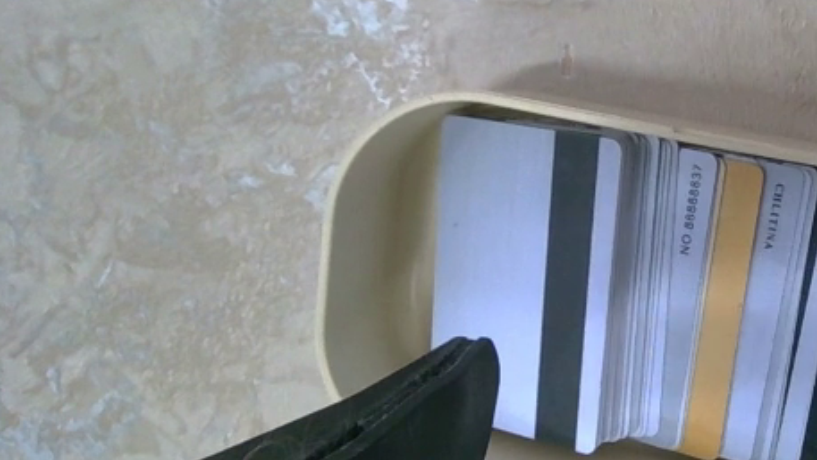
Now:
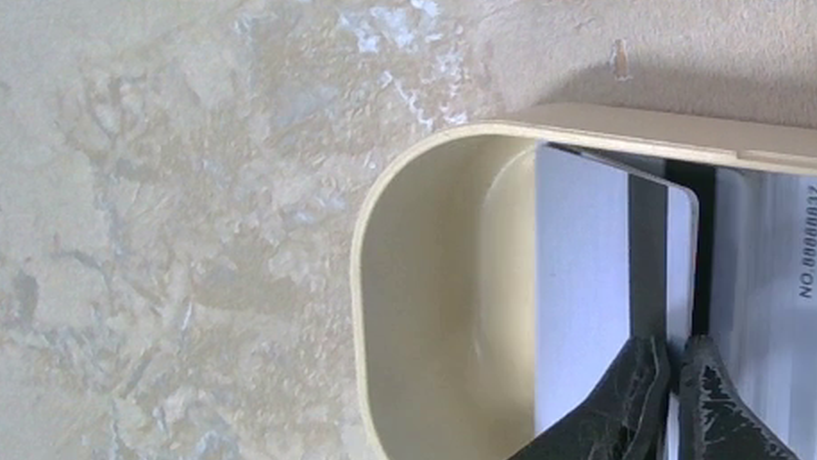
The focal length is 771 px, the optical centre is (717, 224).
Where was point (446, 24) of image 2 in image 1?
[413, 17]
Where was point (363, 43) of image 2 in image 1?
[332, 27]
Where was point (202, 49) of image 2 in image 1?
[167, 18]
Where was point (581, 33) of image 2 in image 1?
[535, 35]
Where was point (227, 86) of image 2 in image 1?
[188, 54]
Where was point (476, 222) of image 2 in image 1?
[423, 191]
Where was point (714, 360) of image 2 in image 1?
moved
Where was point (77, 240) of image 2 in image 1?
out of view
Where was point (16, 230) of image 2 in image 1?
out of view
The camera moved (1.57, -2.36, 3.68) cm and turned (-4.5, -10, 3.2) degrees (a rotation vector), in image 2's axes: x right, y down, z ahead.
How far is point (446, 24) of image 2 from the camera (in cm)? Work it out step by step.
In image 1: (413, 17)
Lens distortion: small
Corrected for the turn = (413, 17) rotated by (4.5, 10, -3.2) degrees = (543, -23)
Shift in x = 543 - 446 = 97 px
Pixels from centre = 543 - 717 = -174 px
Depth = (focal length * move right - pixels from centre * move ahead) / shift = (771 * 1.57 - (-174) * 3.68) / 97 = (1210.47 - (-640.32)) / 97 = 1850.79 / 97 = 19.1 cm
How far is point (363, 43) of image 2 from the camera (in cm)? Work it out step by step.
In image 1: (332, 27)
Lens distortion: small
Corrected for the turn = (332, 27) rotated by (4.5, 10, -3.2) degrees = (471, -6)
Shift in x = 471 - 363 = 108 px
Pixels from centre = 471 - 717 = -246 px
Depth = (focal length * move right - pixels from centre * move ahead) / shift = (771 * 1.57 - (-246) * 3.68) / 108 = (1210.47 - (-905.28)) / 108 = 2115.75 / 108 = 19.6 cm
